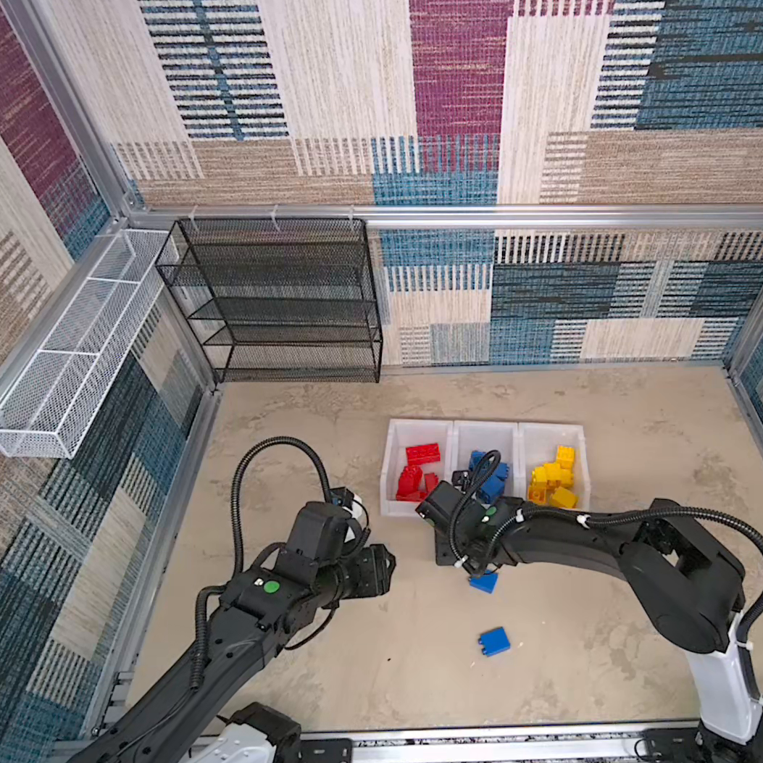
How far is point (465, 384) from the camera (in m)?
1.198
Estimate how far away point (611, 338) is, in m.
1.221
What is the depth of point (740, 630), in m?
0.549
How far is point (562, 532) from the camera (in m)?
0.606
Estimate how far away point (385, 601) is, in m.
0.900
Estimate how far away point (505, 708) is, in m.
0.800
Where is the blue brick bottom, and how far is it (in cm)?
(493, 642), 85.2 cm
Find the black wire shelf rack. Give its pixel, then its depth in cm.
(268, 300), 111.8 cm
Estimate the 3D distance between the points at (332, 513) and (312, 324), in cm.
64.1
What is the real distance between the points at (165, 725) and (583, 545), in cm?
41.2
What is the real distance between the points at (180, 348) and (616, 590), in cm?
97.8
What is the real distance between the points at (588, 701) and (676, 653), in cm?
16.0
